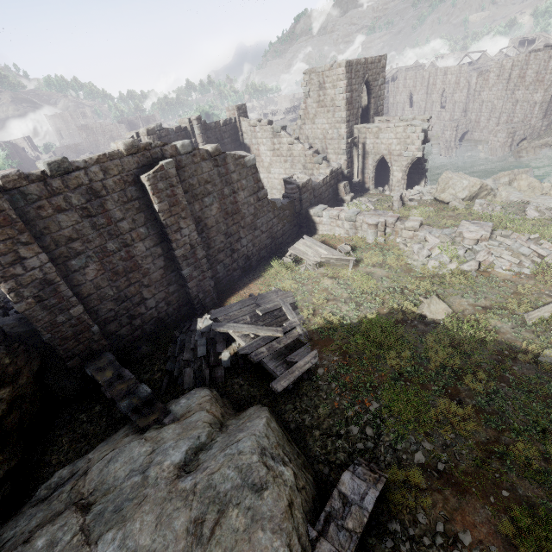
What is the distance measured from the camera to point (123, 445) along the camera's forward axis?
685 cm

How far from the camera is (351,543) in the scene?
489 centimetres

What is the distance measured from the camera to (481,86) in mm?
38562

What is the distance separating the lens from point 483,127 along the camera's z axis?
39.9 meters

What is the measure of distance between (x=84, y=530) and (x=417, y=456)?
7.13 meters

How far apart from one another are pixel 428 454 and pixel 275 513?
3909 millimetres

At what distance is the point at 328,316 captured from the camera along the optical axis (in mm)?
11008

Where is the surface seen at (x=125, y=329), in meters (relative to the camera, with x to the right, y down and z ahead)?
(-6.02, 2.12, 11.04)

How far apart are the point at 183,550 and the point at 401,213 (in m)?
19.0

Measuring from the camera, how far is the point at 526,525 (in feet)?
16.8

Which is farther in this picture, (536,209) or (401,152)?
(401,152)

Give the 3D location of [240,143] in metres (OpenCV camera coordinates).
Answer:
(-3.21, -11.88, 24.77)

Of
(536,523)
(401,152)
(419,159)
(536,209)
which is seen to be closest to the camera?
(536,523)

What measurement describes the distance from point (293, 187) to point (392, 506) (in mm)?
15525

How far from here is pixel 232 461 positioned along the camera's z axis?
5.46 meters

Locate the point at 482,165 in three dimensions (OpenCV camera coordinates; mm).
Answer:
(25634, -13754, 34250)

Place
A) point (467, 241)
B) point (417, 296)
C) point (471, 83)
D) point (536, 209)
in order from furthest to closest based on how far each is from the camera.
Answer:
point (471, 83) > point (536, 209) > point (467, 241) > point (417, 296)

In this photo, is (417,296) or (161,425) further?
(417,296)

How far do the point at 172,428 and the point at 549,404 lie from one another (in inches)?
373

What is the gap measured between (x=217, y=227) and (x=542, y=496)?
13.1 m

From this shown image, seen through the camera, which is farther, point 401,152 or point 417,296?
point 401,152

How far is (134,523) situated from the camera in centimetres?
501

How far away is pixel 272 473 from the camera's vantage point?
17.9 ft
